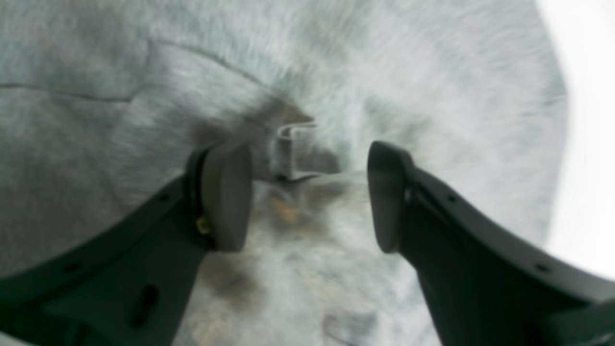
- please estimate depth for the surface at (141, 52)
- Approximately 5.4 in
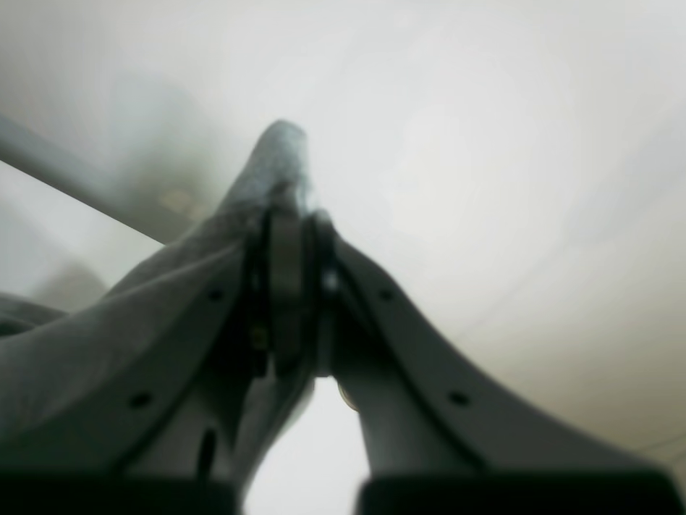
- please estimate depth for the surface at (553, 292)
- Approximately 26.5 in
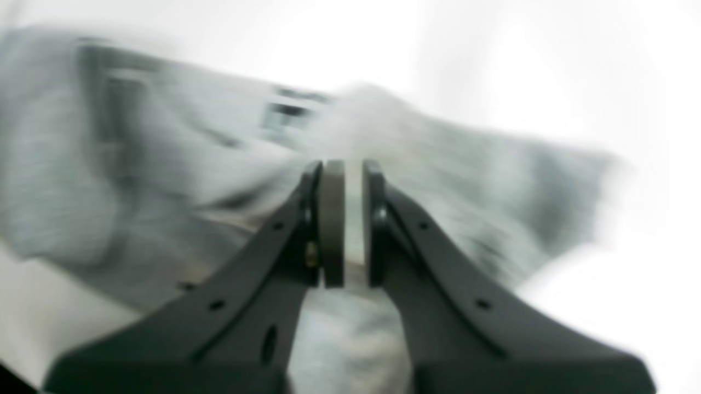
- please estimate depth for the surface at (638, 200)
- Approximately 7.3 in
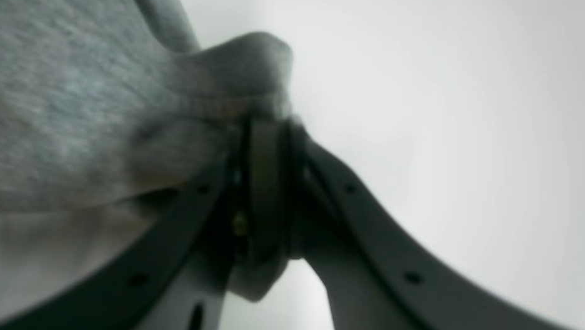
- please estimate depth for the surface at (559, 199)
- Approximately 10.5 in
